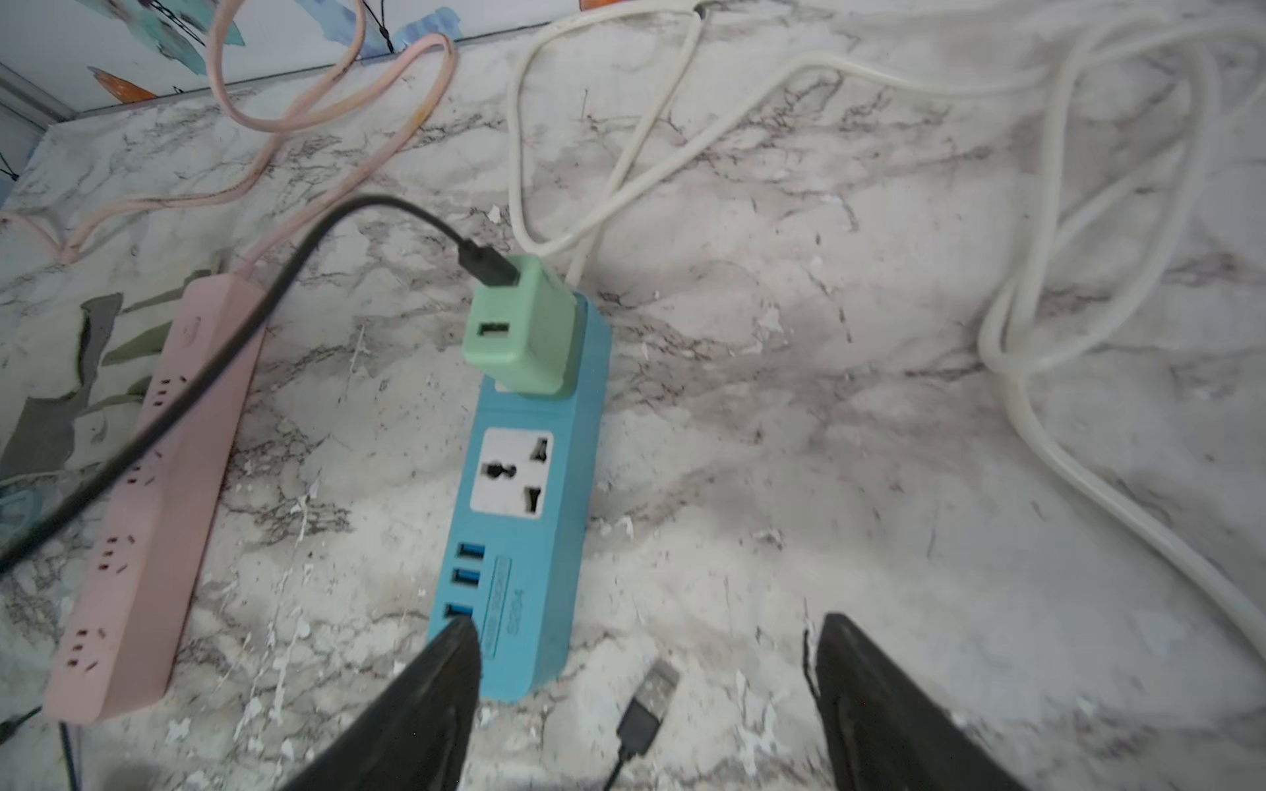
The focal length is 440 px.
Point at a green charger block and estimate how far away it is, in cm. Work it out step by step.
Location: (521, 325)
Opposite edges: (469, 315), (573, 332)
Apparent size = sqrt((573 - 469)^2 + (332 - 315)^2) = 105 px
Actual size ≈ 3.9 cm
Depth = focal length * actual size / apparent size = 440 * 3.9 / 105 = 16.3 cm
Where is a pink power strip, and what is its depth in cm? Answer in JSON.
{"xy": [116, 654], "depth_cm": 21.5}
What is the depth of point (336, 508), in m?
0.240
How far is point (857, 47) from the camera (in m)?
0.244
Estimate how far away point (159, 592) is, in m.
0.231
